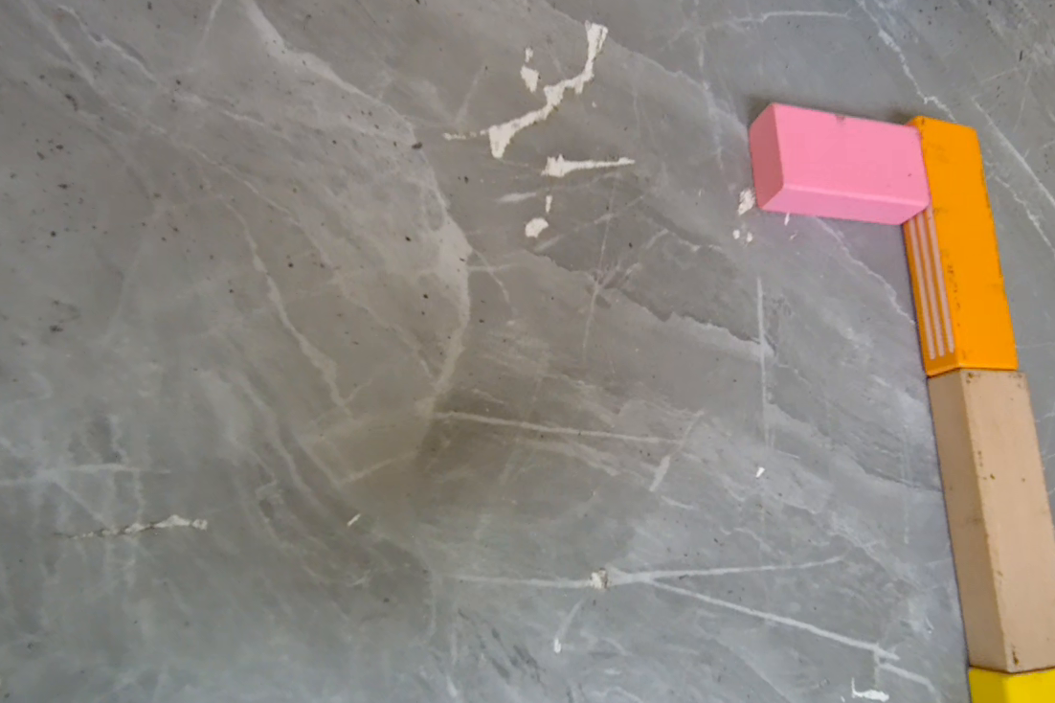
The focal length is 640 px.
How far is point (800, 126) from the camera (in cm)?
20.8
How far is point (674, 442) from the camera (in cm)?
18.7
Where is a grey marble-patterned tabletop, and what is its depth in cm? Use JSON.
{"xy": [149, 355], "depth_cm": 14.9}
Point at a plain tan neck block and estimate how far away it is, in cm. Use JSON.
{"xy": [999, 495], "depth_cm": 20.5}
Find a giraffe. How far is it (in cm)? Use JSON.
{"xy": [1003, 554], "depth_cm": 20.1}
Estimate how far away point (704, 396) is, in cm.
19.4
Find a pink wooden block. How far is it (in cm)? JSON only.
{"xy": [841, 163], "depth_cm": 21.0}
